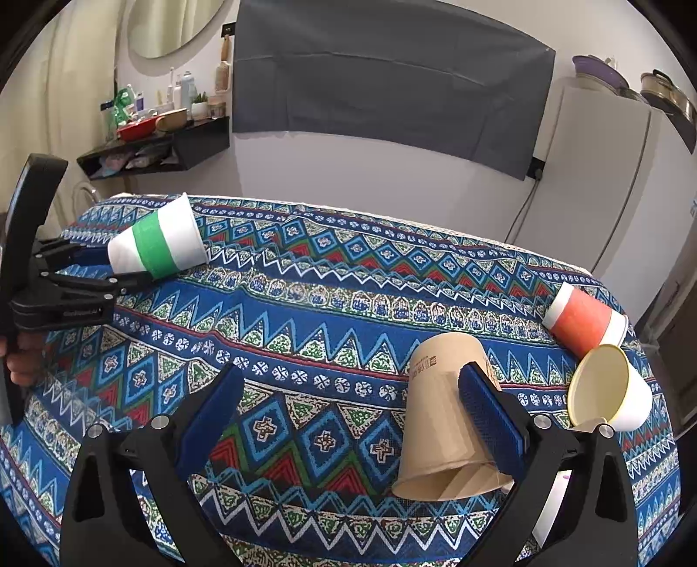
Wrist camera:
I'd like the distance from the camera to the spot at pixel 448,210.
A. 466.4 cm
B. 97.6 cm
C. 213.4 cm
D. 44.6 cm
B

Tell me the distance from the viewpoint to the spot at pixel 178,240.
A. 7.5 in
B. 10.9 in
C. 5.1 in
A

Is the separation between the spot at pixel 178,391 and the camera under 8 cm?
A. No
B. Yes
A

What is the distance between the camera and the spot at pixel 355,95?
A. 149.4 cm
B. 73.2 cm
B

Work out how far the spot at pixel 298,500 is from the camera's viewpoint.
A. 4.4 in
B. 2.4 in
A

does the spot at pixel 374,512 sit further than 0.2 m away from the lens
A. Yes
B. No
B

